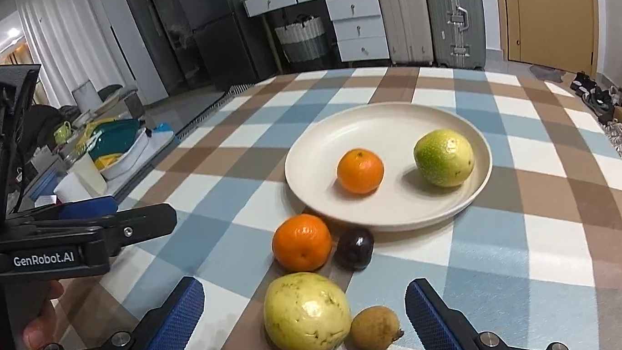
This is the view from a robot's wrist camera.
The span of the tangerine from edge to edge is 4 cm.
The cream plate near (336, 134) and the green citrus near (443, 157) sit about 15 cm from each other.
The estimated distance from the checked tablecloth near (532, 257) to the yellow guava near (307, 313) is 17 cm.
